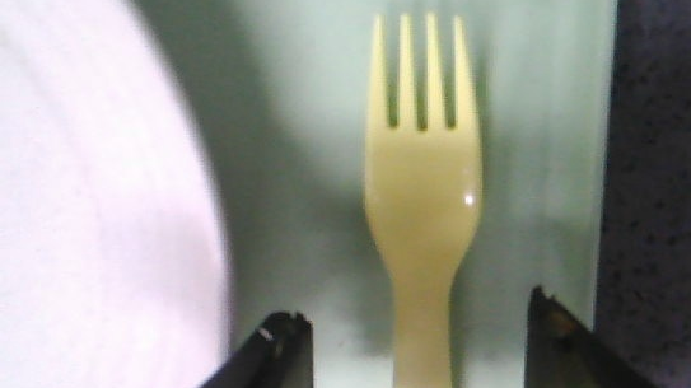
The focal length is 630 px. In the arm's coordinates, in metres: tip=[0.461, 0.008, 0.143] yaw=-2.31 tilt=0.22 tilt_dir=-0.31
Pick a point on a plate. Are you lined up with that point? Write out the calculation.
Plate: at (89, 224)
Going straight down, the gripper lands at: (428, 307)
Gap right in the picture ≈ -0.078 m
Gap up in the picture ≈ 0.019 m
Picture right, in the arm's axes = (cos(yaw), sin(yaw)) = (cos(-2.31), sin(-2.31)) = (-0.674, -0.739)
Picture up, in the arm's axes = (-sin(yaw), cos(yaw)) = (0.739, -0.674)
Move = gap right * picture right + gap up * picture up = -0.078 * (-0.674, -0.739) + 0.019 * (0.739, -0.674) = (0.067, 0.045) m
New position = tip + move = (0.461, 0.008) + (0.067, 0.045) = (0.528, 0.053) m
Distance to move = sqrt(0.067^2 + 0.045^2) = 0.081 m
Lined up (within 0.02 m)? 0.081 >= 0.02, so no
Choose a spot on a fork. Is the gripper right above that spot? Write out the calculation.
Fork: at (421, 275)
Going straight down, the gripper lands at: (428, 307)
Gap right in the picture ≈ -0.001 m
Gap up in the picture ≈ 0.007 m
Picture right, in the arm's axes = (cos(yaw), sin(yaw)) = (cos(-2.31), sin(-2.31)) = (-0.674, -0.739)
Picture up, in the arm's axes = (-sin(yaw), cos(yaw)) = (0.739, -0.674)
Move = gap right * picture right + gap up * picture up = -0.001 * (-0.674, -0.739) + 0.007 * (0.739, -0.674) = (0.006, -0.004) m
New position = tip + move = (0.461, 0.008) + (0.006, -0.004) = (0.467, 0.004) m
Distance to move = sqrt(0.006^2 + (-0.004)^2) = 0.007 m
Lined up (within 0.02 m)? 0.007 < 0.02, so yes
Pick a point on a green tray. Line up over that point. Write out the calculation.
Green tray: at (535, 84)
Going straight down, the gripper lands at: (428, 307)
Gap right in the picture ≈ 0.023 m
Gap up in the picture ≈ 0.048 m
Picture right, in the arm's axes = (cos(yaw), sin(yaw)) = (cos(-2.31), sin(-2.31)) = (-0.674, -0.739)
Picture up, in the arm's axes = (-sin(yaw), cos(yaw)) = (0.739, -0.674)
Move = gap right * picture right + gap up * picture up = 0.023 * (-0.674, -0.739) + 0.048 * (0.739, -0.674) = (0.020, -0.049) m
New position = tip + move = (0.461, 0.008) + (0.020, -0.049) = (0.481, -0.041) m
Distance to move = sqrt(0.020^2 + (-0.049)^2) = 0.053 m
Lined up before moving (within 0.02 m)? 0.053 >= 0.02, so no
